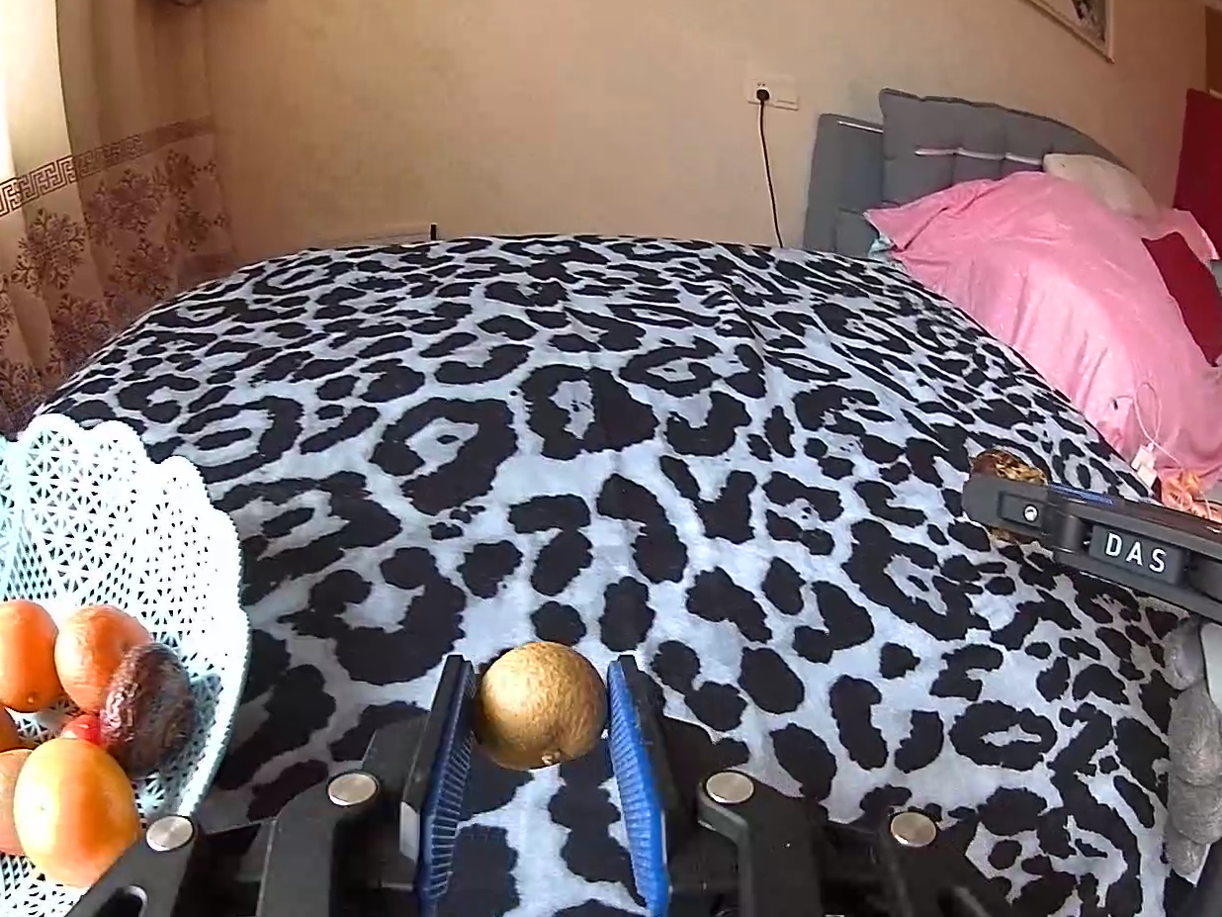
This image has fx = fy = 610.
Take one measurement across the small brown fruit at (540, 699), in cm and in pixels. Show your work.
Physical size ~ 2.5 cm
Edge pixels: (540, 642), (540, 767)
Apparent size = 767 - 642 = 125 px
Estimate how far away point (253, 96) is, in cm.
116.0
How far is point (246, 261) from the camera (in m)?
1.46
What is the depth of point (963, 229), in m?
1.14
